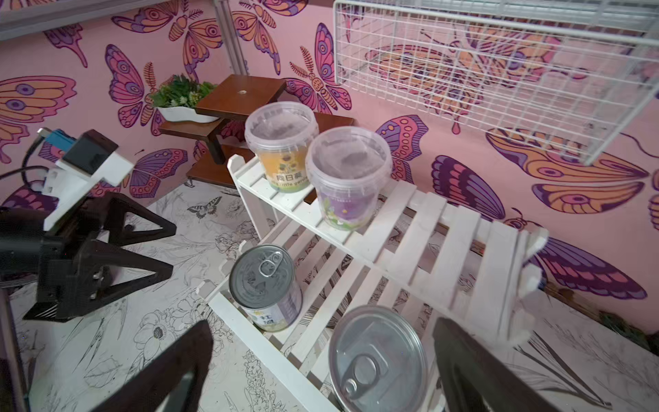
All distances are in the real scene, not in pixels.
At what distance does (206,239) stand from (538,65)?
677 millimetres

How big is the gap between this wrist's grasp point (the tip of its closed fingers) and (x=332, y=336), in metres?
0.108

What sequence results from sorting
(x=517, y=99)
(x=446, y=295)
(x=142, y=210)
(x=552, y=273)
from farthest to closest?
(x=552, y=273)
(x=517, y=99)
(x=142, y=210)
(x=446, y=295)

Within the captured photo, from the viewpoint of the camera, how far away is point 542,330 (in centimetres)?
40.1

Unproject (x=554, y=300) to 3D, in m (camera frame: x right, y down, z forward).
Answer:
(0.429, 0.170, 0.430)

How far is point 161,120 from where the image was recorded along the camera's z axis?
2.115 ft

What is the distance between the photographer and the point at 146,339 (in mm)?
431

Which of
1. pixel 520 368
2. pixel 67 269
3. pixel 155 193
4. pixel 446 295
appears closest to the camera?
pixel 446 295

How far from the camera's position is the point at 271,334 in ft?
0.985

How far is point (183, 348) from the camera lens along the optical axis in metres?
0.079

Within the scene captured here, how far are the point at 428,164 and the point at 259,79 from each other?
1.412 ft

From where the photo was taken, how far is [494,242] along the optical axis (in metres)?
0.202

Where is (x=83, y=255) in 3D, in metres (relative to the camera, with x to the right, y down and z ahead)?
(-0.216, 0.044, 0.208)

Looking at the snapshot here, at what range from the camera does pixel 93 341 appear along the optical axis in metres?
0.433

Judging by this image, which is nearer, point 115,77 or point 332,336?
point 332,336

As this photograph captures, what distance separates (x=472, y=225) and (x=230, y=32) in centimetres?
76.6

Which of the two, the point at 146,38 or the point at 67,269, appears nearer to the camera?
the point at 67,269

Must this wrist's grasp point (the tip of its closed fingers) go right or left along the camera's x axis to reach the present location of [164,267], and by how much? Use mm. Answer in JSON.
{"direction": "left", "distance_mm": 172}

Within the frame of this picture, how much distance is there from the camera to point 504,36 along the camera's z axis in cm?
31.5

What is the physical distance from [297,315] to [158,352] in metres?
0.304

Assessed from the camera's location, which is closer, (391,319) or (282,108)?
(391,319)

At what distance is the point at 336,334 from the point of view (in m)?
0.190

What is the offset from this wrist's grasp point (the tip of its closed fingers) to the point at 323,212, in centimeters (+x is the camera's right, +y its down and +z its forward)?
(-0.1, -4.2, 12.2)

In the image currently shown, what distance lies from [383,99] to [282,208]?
36.5cm

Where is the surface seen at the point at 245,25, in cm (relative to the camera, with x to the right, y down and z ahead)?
(-21.3, -45.1, 63.1)

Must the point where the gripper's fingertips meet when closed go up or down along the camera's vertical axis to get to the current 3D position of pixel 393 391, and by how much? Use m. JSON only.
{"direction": "down", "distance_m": 0.077}

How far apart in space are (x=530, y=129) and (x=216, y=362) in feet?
2.050
